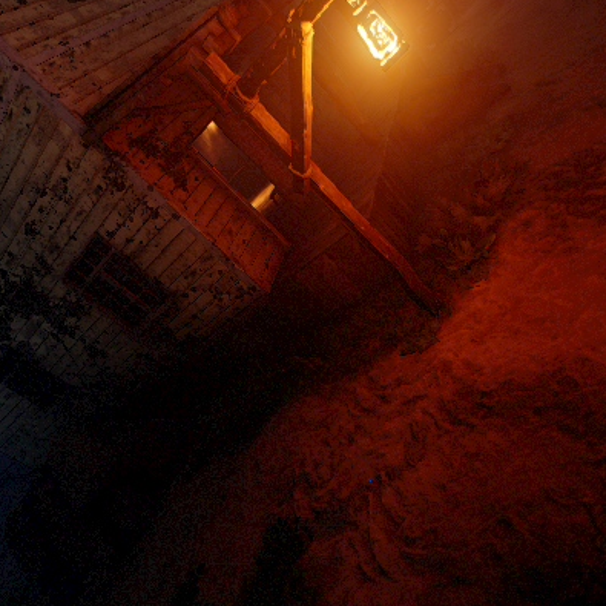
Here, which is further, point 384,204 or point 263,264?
point 263,264

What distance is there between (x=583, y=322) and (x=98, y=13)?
26.2 feet

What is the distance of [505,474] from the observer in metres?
3.40

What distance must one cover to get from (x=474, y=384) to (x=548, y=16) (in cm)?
896

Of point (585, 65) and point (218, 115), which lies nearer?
point (585, 65)

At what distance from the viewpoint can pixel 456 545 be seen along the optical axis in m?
3.28

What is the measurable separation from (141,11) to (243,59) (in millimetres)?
2407

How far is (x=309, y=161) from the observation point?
4.76 m

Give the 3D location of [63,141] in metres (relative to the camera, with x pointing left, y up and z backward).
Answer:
(3.10, 2.03, -6.79)

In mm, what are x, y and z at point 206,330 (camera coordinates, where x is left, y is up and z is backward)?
(1620, -515, -8331)

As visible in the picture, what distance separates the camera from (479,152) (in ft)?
25.3

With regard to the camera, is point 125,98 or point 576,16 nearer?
point 125,98

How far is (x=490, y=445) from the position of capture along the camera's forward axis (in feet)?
12.1

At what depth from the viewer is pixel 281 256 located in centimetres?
827

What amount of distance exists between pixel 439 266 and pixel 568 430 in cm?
301

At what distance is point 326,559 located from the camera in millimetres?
4098

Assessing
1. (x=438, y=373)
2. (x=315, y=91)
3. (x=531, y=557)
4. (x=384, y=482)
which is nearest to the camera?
(x=531, y=557)

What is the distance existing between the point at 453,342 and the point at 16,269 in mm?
7231

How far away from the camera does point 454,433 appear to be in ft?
13.3

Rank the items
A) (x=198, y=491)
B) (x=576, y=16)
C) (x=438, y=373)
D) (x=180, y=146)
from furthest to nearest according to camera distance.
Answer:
(x=576, y=16) > (x=180, y=146) > (x=198, y=491) > (x=438, y=373)

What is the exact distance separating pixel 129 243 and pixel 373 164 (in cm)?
395

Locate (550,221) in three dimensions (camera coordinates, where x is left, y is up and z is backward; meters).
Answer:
(-2.60, 0.81, -5.26)

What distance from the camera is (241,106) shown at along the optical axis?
469 centimetres
